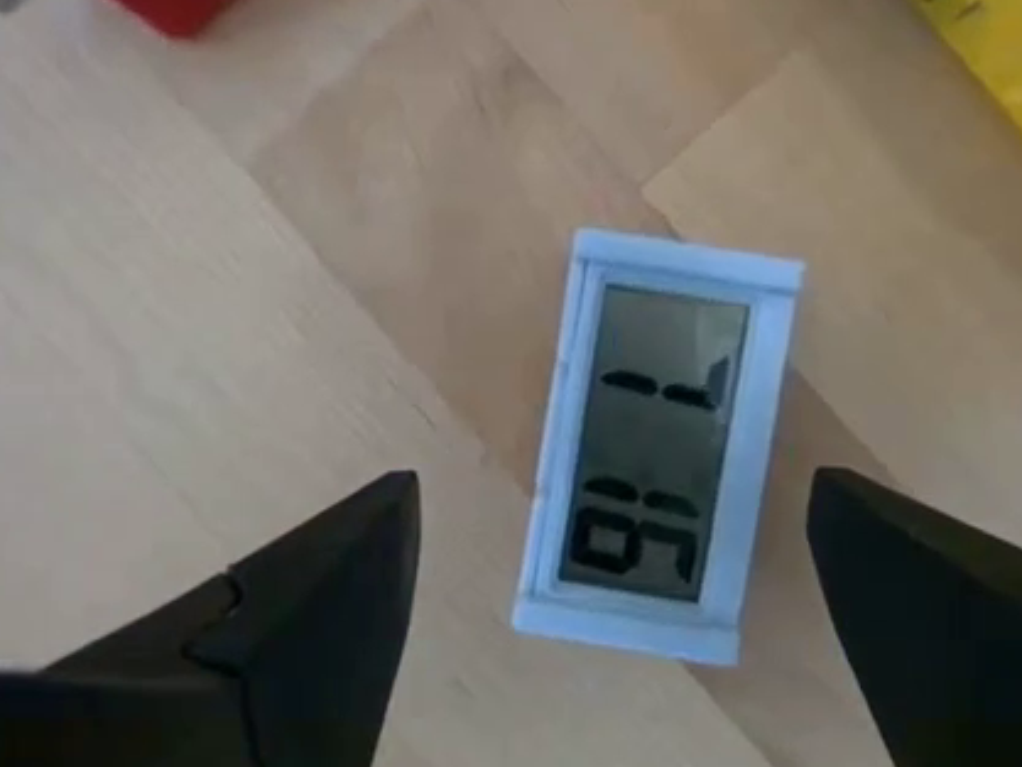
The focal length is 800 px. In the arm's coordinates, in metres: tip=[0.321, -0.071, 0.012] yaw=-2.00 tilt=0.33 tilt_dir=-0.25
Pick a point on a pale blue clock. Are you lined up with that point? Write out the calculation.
Pale blue clock: pixel (658, 444)
Going straight down, the gripper lands at: (625, 488)
Gap right in the picture ~ 0.005 m
Gap up in the picture ~ 0.007 m
Picture right, in the arm's axes = (cos(yaw), sin(yaw)) = (cos(-2.00), sin(-2.00)) = (-0.416, -0.909)
Picture up, in the arm's axes = (-sin(yaw), cos(yaw)) = (0.909, -0.416)
Move = gap right * picture right + gap up * picture up = 0.005 * (-0.416, -0.909) + 0.007 * (0.909, -0.416) = (0.004, -0.007) m
Target = tip + move = (0.321, -0.071) + (0.004, -0.007) = (0.325, -0.078) m
Length of the move = sqrt(0.004**2 + (-0.007)**2) = 0.008 m
Lined up (within 0.02 m)? 0.008 < 0.02, so yes
